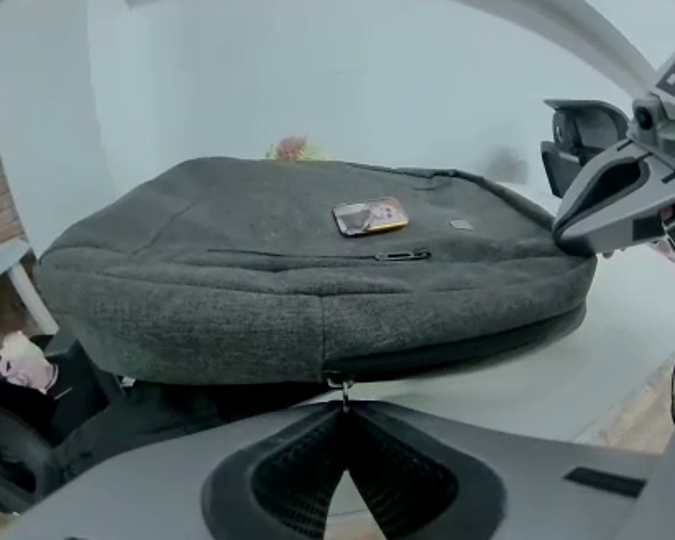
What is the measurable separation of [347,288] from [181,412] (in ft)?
0.339

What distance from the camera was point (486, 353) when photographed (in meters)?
0.097

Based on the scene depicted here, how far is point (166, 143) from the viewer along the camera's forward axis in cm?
58.6

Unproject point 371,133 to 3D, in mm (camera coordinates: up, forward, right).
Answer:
(406, 683, 101)

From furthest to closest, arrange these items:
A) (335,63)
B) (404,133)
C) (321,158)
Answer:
(404,133) > (335,63) > (321,158)

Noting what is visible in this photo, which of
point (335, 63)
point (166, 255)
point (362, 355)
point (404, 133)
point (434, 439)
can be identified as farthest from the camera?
point (404, 133)

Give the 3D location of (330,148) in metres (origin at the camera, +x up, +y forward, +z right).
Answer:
(0.357, 0.688, -0.020)

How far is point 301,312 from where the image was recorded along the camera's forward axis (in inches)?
3.88

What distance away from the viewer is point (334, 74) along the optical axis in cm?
58.2

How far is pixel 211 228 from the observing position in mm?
188

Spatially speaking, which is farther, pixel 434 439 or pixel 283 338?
pixel 283 338

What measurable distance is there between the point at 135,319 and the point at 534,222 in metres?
0.326

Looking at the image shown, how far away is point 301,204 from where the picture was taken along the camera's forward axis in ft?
0.804

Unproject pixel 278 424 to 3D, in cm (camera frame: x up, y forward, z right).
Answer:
(-5.4, 7.6, -2.1)

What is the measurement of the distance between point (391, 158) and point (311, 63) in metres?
0.360

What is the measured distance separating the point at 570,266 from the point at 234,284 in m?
0.208

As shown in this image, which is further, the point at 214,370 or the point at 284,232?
the point at 284,232

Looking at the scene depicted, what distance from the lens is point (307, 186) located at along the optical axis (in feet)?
0.887

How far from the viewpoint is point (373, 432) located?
0.078m

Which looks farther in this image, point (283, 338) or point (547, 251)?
point (547, 251)

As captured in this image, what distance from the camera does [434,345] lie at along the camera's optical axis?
9.2 cm

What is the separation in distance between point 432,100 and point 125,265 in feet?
2.788
